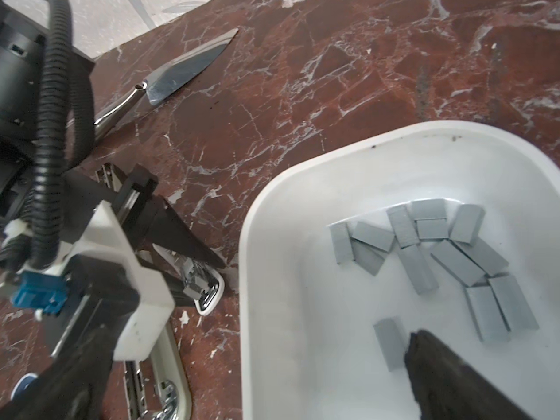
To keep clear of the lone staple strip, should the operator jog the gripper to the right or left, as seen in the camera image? left
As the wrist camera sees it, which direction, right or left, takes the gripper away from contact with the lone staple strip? left
